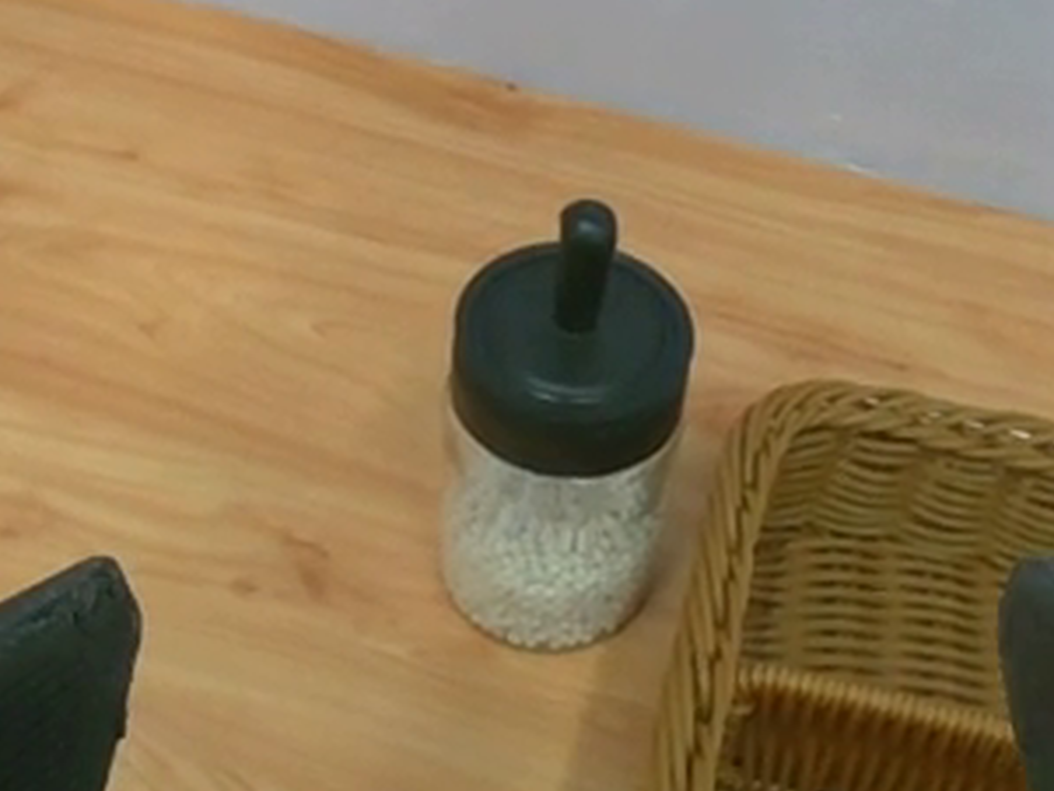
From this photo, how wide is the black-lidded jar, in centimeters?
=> It's about 5.7 centimetres across.
